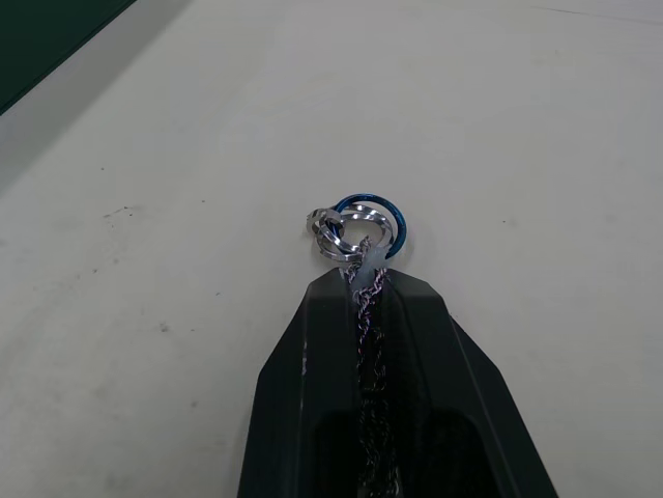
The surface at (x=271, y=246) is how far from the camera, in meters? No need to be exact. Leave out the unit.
0.11
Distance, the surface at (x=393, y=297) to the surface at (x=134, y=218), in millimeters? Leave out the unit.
74
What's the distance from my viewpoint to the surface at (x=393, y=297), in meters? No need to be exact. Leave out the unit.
0.08
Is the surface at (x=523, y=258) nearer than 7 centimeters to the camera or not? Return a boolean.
False
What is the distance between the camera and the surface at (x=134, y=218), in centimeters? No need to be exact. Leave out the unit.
11
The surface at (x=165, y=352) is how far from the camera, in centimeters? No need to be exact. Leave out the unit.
9
